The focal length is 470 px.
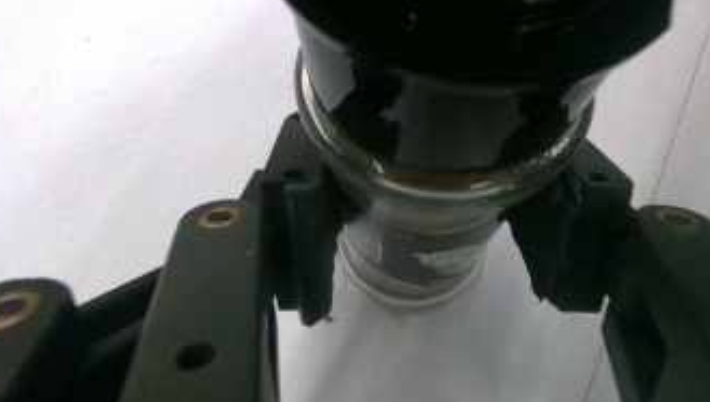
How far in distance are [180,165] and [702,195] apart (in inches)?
6.40

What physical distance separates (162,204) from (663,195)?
0.153 meters

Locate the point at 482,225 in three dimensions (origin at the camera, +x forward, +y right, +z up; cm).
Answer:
(6.8, 1.9, -0.4)

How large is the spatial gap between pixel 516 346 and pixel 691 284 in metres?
0.088

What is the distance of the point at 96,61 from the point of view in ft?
0.548

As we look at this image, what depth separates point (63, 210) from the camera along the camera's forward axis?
0.479 ft

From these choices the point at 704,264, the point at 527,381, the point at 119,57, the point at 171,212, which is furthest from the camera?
the point at 119,57

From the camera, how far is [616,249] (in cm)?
5.8

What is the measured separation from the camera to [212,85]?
0.161 metres

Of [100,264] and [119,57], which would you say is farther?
[119,57]

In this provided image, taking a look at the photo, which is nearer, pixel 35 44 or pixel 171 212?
pixel 171 212

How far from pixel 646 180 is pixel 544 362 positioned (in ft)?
0.218

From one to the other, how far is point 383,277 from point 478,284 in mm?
44

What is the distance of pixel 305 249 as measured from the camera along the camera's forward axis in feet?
0.209

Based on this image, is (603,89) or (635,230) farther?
(603,89)

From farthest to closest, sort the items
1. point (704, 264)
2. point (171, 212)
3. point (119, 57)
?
1. point (119, 57)
2. point (171, 212)
3. point (704, 264)

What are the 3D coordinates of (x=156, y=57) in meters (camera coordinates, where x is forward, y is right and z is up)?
(0.167, -0.068, 0.050)

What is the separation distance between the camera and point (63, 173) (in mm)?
151

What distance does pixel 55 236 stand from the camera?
14.3 cm

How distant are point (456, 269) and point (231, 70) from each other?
11.2 centimetres

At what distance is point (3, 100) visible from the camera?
162 mm

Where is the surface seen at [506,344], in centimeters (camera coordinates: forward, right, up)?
(12.3, 4.1, -3.8)

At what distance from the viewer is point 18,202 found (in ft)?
0.485
